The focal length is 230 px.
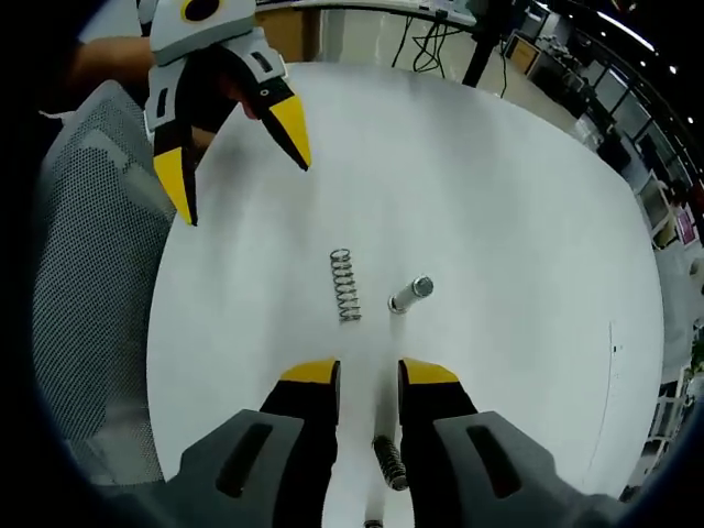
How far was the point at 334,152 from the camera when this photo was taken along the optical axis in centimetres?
22.0

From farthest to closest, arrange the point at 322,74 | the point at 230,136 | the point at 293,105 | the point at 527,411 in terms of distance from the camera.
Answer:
the point at 322,74, the point at 230,136, the point at 527,411, the point at 293,105

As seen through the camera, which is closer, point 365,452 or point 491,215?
point 365,452

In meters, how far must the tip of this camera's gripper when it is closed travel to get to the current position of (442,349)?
0.069

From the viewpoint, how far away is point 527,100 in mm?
1633

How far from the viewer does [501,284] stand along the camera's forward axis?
7.26 inches

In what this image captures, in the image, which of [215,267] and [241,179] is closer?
[215,267]

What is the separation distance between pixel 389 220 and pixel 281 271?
9.9cm

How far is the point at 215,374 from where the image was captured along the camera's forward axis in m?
0.138

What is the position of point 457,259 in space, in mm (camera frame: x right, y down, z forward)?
(83, -1, 189)

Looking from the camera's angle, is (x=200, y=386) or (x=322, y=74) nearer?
(x=200, y=386)

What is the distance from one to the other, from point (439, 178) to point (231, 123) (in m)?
0.268

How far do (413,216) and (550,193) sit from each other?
236mm

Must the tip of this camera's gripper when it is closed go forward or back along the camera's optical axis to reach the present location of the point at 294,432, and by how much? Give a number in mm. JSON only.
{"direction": "back", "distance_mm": 72}

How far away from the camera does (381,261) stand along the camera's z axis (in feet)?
0.598

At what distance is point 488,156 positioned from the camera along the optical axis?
24.6 cm

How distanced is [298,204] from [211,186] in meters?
0.103

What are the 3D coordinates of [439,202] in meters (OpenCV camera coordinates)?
(0.075, -0.055, 0.208)

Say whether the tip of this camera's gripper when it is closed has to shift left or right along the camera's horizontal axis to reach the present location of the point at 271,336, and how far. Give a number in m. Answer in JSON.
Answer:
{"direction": "left", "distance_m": 0.069}

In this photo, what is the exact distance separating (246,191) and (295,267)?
0.306ft

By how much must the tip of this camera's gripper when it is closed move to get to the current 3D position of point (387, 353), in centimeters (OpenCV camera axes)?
(1.5, 0.5, 3.2)

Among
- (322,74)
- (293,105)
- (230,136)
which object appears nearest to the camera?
(293,105)

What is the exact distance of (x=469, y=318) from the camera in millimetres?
171

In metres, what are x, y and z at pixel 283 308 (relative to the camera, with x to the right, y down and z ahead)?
(-0.057, 0.035, 0.162)

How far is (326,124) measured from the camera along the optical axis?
236 mm

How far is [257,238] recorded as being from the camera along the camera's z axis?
18.0 centimetres

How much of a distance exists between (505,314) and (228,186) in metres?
0.287
